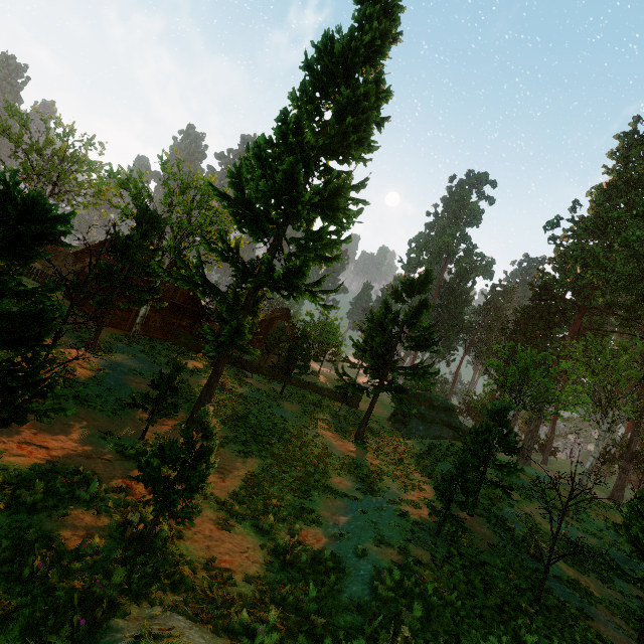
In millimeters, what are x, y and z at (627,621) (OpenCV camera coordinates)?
(11441, 11214, 12062)

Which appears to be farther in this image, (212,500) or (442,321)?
(442,321)

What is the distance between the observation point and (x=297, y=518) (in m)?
12.8

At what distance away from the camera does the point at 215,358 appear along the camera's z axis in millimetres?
27094

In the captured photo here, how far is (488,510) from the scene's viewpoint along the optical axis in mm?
17922

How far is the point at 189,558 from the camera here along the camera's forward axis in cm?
834

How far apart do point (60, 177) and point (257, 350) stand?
36.6 meters

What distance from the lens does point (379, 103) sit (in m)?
16.0

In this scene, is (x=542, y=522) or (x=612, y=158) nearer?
(x=542, y=522)

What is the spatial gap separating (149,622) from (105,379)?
1313 centimetres

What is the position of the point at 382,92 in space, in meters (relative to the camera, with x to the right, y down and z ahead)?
(2.98, -11.26, 15.77)

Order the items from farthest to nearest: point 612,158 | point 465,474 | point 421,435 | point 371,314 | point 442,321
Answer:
point 442,321
point 612,158
point 421,435
point 371,314
point 465,474

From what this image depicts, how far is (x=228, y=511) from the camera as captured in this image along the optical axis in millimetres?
11305

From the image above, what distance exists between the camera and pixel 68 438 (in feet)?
36.1

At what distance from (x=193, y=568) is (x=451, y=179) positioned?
85681 millimetres

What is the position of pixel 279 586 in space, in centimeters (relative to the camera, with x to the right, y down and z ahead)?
(-113, 696, 848)

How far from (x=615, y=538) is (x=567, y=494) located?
12.7ft

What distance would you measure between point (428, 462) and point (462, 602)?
15114 mm

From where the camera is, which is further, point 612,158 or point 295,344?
point 612,158

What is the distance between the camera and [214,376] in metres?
16.1

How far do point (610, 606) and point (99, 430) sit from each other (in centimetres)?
2128

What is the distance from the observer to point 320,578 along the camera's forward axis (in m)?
9.30

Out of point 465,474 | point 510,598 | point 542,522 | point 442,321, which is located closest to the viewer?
point 510,598
